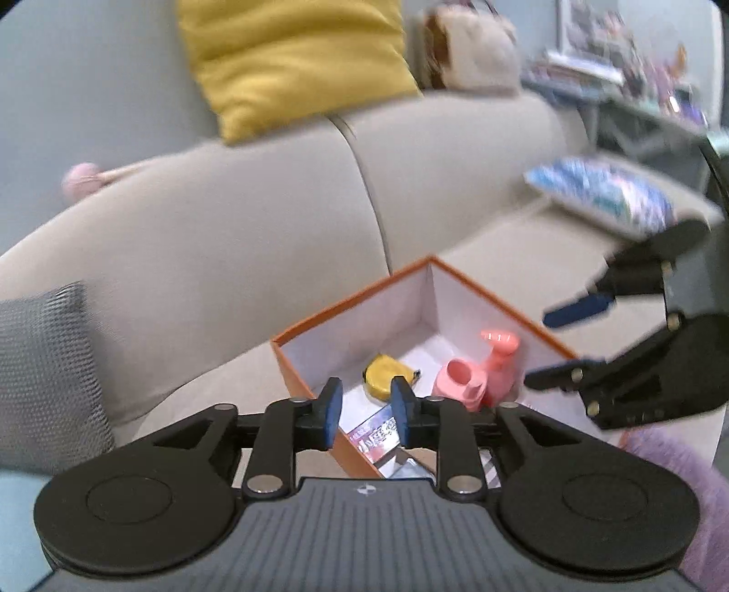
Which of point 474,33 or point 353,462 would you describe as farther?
point 474,33

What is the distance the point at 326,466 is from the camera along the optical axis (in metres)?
0.308

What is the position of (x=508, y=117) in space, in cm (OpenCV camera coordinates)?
(32.0, -41.9, 62.5)

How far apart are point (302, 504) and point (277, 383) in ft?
1.170

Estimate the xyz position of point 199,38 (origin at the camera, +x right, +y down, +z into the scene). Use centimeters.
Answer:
(-23.4, -38.0, 32.9)

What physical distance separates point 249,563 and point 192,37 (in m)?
0.561

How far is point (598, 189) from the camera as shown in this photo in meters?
0.512

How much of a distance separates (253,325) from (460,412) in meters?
0.391

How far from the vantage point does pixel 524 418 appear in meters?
0.086

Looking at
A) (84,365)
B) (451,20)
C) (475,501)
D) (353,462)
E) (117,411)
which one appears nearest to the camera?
(475,501)

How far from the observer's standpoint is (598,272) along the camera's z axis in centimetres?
49.5

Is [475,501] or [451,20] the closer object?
[475,501]

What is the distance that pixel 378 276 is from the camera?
1.754 ft

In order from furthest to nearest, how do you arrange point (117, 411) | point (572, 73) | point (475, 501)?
1. point (572, 73)
2. point (117, 411)
3. point (475, 501)

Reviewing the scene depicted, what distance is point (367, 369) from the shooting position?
0.371m

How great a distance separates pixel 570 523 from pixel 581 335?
0.444 meters

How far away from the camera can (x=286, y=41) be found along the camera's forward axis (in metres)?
0.379

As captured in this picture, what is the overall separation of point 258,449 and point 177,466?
0.020m

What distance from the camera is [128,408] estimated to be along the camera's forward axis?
1.190 feet

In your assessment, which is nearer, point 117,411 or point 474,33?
point 117,411

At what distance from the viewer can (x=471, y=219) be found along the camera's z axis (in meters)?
0.611

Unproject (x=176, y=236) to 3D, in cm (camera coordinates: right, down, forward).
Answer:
(-23.2, -8.6, 37.1)

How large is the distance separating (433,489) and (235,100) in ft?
1.629
